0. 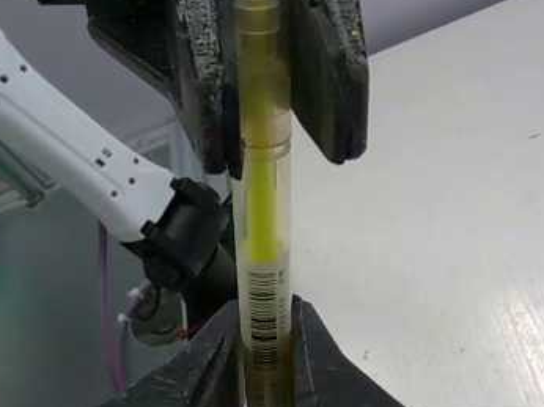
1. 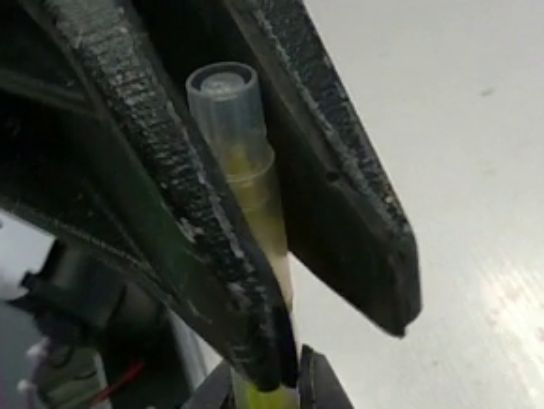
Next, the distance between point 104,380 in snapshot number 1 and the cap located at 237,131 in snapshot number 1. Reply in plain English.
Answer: That's roughly 56cm.
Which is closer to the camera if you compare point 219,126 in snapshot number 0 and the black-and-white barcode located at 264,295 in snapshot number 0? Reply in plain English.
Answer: Going with point 219,126 in snapshot number 0.
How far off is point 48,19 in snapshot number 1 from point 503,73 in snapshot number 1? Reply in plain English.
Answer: approx 60cm
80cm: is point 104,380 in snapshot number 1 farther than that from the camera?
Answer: no
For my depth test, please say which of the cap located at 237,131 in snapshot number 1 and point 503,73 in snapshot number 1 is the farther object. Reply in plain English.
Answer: Point 503,73 in snapshot number 1 is the more distant one.
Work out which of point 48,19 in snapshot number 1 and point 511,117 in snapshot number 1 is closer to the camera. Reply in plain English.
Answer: Point 48,19 in snapshot number 1 is closest.
